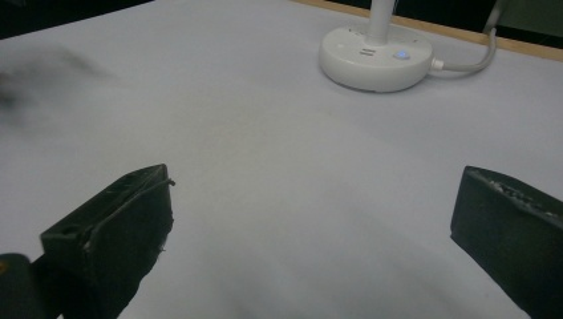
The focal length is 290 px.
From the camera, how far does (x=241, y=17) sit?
1.505 ft

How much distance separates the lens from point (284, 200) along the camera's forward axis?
0.651 ft

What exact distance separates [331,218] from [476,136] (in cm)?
15.2

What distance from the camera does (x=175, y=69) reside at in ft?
1.110

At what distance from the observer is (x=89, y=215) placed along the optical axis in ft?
0.200

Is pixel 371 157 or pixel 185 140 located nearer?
pixel 371 157

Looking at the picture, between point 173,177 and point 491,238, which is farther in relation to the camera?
point 173,177

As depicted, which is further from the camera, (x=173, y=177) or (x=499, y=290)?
(x=173, y=177)

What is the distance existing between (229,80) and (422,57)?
0.652 feet

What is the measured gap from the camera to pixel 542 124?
9.73 inches

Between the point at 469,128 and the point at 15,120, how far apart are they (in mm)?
417

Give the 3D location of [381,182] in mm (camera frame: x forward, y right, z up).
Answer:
(206, 73, -16)

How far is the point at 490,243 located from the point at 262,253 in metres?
0.122

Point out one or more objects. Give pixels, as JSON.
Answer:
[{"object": "white cable", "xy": [481, 65]}]

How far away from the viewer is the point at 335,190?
0.203 m

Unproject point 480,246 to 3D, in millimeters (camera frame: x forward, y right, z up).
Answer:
(76, 53, -23)

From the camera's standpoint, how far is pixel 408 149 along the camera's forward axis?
0.755ft

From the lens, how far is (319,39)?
0.388m
